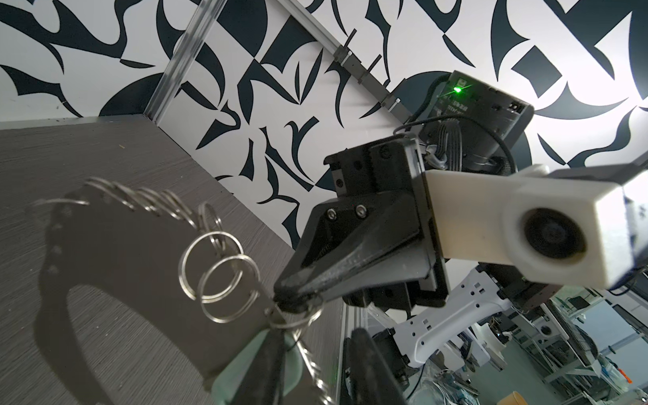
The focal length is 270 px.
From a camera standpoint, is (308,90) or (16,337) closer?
(16,337)

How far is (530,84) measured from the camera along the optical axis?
2.075 feet

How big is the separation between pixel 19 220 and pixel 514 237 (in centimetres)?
53.3

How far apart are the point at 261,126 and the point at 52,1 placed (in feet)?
1.43

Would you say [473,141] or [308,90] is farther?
[308,90]

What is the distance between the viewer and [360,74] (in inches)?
25.17

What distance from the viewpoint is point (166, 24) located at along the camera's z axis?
0.59 m

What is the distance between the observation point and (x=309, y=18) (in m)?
0.62

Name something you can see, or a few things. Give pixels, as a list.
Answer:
- pale mint oval tag (234, 377)

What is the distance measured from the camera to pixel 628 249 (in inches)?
3.69

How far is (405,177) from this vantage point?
146 mm

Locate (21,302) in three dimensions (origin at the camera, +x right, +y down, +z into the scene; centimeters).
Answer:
(-33.9, 10.4, 29.3)

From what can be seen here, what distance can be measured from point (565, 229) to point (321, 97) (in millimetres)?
655

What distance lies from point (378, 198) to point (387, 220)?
0.02 m

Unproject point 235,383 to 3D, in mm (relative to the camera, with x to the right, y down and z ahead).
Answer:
(-33, 61, 99)

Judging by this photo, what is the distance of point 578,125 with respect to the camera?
2.125 ft

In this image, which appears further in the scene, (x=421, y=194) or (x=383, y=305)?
(x=383, y=305)

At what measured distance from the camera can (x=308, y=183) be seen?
0.77m
